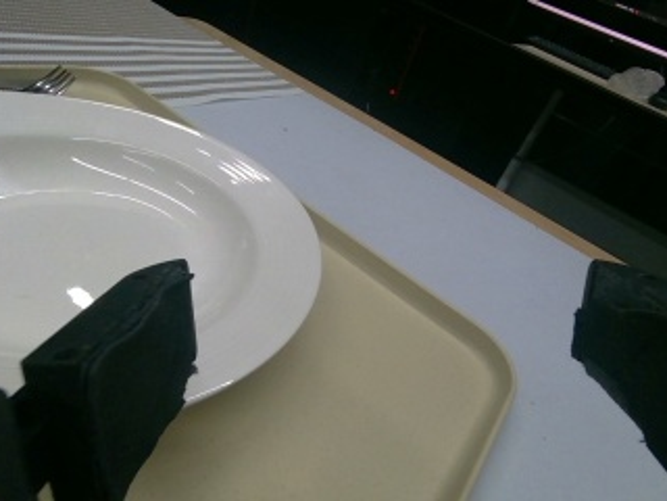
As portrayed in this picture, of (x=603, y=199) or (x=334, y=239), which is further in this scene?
(x=603, y=199)

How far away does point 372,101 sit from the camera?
1.904 m

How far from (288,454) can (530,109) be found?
1674mm

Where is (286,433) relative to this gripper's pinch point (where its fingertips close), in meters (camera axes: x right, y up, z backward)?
(-0.031, -0.063, -0.067)

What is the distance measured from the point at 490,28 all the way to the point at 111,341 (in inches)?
65.85

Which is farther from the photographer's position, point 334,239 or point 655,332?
point 334,239

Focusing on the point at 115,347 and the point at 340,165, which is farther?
the point at 340,165

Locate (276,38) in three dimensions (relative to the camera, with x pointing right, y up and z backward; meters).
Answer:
(-0.191, 0.710, -1.521)

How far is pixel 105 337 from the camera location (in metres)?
0.065

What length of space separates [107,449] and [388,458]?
14.4 cm

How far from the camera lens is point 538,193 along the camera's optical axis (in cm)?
165.1

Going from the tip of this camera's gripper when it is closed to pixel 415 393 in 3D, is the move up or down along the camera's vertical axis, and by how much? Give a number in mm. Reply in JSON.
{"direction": "down", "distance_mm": 60}

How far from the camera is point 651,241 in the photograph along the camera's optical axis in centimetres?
151.1

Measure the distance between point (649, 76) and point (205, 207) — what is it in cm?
124.7

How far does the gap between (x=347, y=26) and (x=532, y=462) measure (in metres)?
1.677

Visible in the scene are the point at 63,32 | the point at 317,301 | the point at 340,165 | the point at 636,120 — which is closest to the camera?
the point at 317,301

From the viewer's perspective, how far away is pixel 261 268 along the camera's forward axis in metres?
0.204

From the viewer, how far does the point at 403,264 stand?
0.303 metres

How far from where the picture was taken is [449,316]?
256mm

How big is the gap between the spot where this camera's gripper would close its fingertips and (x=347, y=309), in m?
0.137

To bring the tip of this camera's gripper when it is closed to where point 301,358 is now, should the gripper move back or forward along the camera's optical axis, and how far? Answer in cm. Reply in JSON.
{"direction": "forward", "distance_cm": 9.9}

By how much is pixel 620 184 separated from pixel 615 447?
5.141 feet

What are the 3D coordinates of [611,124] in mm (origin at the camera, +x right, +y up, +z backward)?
(928, 421, -1473)

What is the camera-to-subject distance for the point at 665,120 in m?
1.048

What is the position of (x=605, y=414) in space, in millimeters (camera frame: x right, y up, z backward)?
(154, -92, -249)

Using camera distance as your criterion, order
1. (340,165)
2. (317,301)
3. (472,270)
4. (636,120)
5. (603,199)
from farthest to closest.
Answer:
(603,199), (636,120), (340,165), (472,270), (317,301)

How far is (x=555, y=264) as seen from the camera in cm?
38.0
